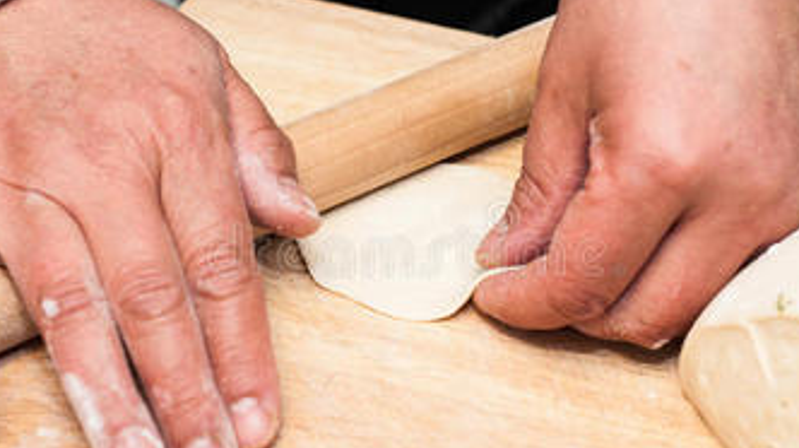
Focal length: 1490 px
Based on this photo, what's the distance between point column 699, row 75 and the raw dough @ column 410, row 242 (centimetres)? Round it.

Estimated: 12 cm.

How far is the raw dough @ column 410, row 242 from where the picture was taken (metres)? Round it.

Maybe 0.50 m.

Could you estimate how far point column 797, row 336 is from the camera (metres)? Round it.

0.42 m, roughly.

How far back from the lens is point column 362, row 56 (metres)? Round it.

Approximately 0.58 m.

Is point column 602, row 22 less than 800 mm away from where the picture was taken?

yes

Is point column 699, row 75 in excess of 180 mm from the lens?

yes

